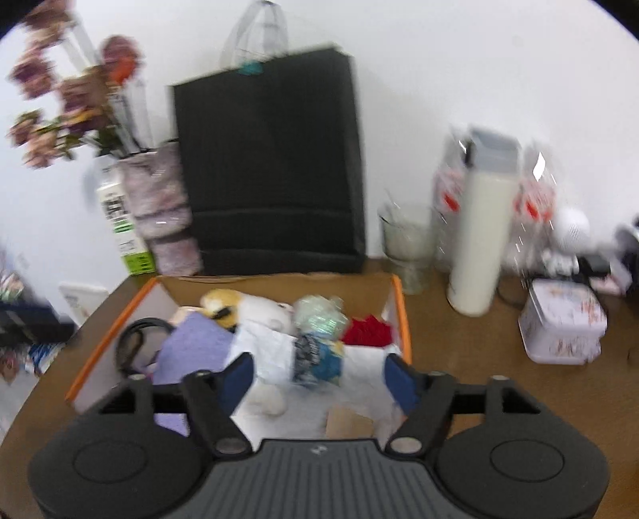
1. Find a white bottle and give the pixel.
(x=483, y=236)
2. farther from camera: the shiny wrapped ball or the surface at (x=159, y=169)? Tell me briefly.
Looks like the surface at (x=159, y=169).
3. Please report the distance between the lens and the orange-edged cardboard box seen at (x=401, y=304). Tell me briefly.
It's 275 mm away.
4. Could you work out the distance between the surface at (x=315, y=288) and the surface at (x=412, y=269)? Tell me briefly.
It's about 134 mm.
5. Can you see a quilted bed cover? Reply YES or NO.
NO.
